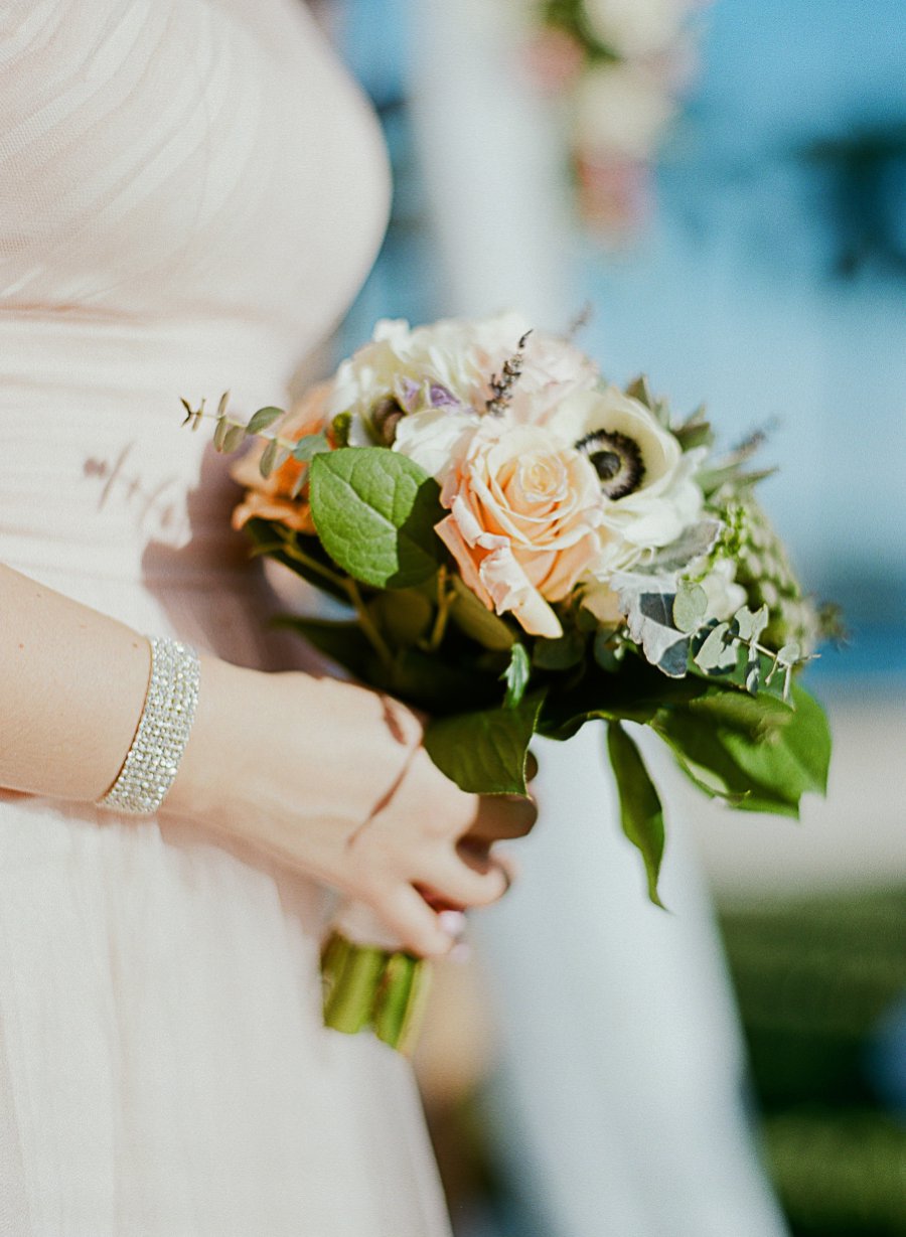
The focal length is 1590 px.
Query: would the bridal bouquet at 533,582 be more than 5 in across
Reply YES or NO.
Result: YES
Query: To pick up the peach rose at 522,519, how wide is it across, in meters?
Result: 0.069
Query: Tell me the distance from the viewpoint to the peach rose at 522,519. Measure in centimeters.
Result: 51.8
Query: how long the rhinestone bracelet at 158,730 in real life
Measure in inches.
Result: 2.3
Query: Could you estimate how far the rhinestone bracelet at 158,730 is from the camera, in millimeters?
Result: 527
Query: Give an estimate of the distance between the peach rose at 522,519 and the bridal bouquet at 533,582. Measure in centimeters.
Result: 2.5
